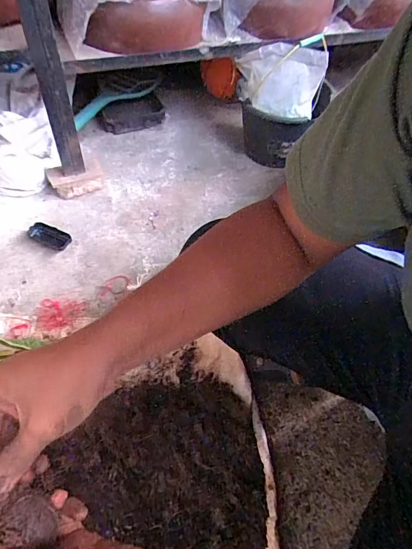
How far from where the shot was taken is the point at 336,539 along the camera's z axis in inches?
25.49

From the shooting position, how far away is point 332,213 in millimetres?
334

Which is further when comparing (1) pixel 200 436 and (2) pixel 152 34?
(2) pixel 152 34

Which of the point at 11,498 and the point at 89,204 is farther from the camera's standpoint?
the point at 89,204

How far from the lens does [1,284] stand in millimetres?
875

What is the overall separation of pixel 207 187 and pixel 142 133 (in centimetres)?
30.2

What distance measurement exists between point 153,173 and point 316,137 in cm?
83.1

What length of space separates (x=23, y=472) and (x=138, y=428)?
1.387ft

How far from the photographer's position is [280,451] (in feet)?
2.38

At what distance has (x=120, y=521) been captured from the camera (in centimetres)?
62.2

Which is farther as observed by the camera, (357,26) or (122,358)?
(357,26)

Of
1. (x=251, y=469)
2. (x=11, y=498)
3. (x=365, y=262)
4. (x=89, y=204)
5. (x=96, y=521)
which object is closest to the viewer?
(x=11, y=498)

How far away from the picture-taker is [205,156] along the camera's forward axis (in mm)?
1158

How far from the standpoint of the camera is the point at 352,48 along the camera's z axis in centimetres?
108.7

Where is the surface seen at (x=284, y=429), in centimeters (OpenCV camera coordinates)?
(15.4, 30.5, 74.7)

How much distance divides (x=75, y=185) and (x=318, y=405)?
801 mm

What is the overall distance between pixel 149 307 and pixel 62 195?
0.80 m

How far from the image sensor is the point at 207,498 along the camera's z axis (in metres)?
0.65

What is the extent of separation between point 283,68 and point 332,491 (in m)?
0.92

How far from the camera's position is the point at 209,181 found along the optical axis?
1103mm

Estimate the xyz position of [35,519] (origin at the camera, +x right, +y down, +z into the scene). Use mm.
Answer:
(-127, 182, 282)

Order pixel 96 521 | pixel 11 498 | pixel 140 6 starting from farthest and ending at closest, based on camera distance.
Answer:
pixel 140 6
pixel 96 521
pixel 11 498

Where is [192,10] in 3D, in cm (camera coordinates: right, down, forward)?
(-3.0, -61.2, 87.8)
